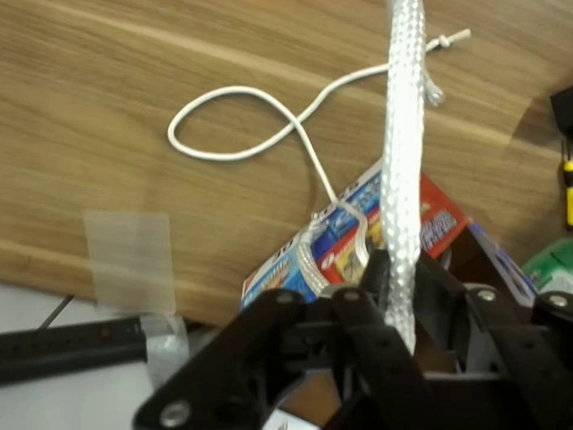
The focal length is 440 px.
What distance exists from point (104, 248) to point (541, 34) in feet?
1.699

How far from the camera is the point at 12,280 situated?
550mm

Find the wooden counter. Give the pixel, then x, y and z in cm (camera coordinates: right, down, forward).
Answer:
[85,120], at (-20.5, -9.7, 46.8)

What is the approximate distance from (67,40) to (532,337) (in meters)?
0.474

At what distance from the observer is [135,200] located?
1.640 feet

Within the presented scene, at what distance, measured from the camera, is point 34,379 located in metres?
0.456

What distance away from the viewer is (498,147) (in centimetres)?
45.6

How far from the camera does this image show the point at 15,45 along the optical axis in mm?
442

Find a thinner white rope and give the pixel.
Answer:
(228, 156)

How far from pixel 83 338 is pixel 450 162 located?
435mm

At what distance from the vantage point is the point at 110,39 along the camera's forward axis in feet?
1.423

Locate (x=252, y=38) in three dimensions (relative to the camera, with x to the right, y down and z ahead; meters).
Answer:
(-0.032, -0.169, 0.423)

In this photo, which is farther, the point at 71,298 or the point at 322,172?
the point at 71,298

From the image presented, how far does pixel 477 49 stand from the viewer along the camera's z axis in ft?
1.371

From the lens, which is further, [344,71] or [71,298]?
[71,298]

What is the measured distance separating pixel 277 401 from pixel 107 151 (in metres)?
0.422

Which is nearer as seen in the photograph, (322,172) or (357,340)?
(357,340)

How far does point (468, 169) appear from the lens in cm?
46.8

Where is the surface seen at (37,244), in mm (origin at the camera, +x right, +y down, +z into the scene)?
(-284, 34, 526)

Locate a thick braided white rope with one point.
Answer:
(404,131)
